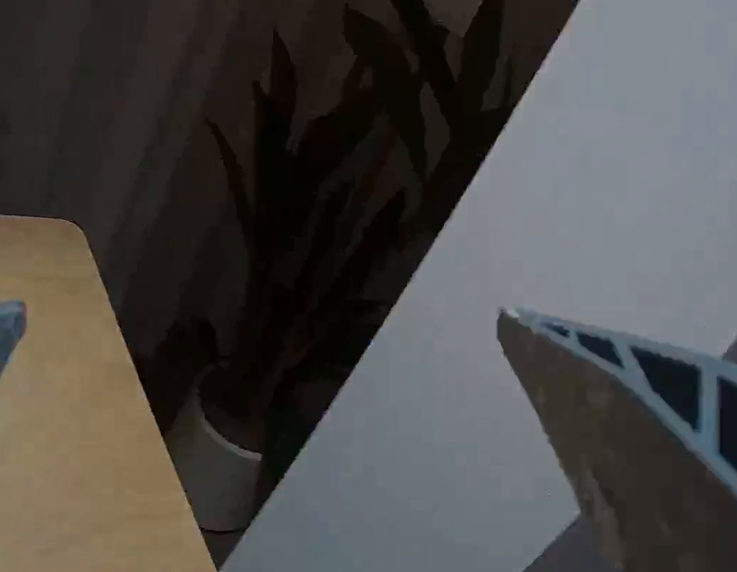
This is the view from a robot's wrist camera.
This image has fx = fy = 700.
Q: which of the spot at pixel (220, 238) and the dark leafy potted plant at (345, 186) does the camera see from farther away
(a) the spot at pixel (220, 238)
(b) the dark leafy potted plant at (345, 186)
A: a
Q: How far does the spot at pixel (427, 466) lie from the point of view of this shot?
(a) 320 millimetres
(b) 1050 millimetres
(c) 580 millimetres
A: c
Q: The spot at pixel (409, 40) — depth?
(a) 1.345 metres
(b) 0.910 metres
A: b
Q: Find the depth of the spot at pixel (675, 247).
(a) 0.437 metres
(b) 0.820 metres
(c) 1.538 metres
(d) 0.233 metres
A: a
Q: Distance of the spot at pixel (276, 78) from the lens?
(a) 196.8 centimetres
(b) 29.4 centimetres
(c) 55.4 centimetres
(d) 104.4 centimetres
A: d
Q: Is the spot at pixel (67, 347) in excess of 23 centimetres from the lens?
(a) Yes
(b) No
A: a
